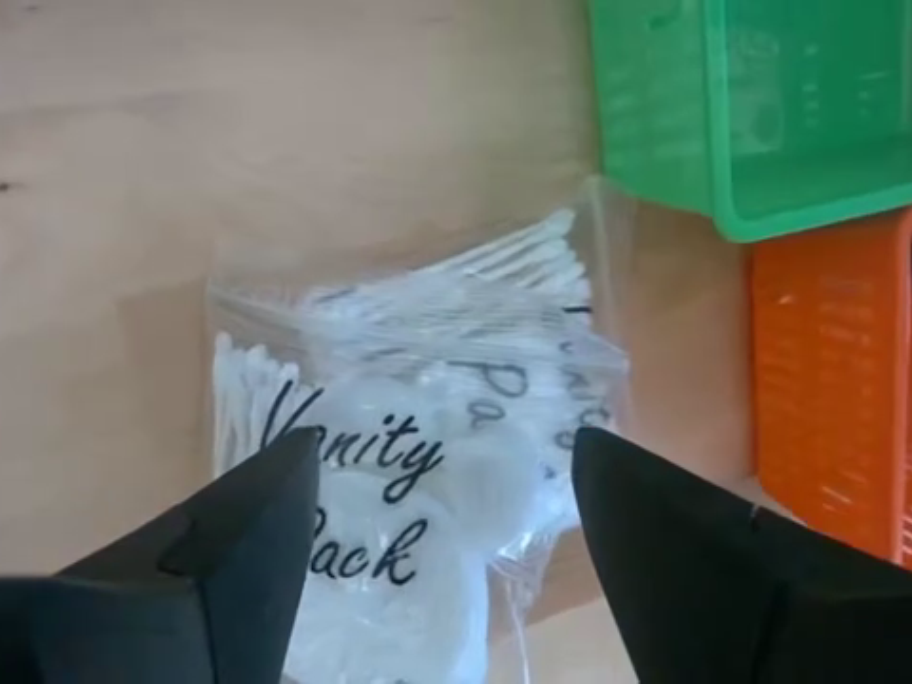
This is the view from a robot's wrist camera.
### The green tray at pixel (804,113) should sit in the middle of the final image. Trimming is not allowed, only adding canvas: which side, right or left?
right

### If the green tray at pixel (804,113) slid sideways at a constant speed, which way, left or right, would get it out of the photo later?
left

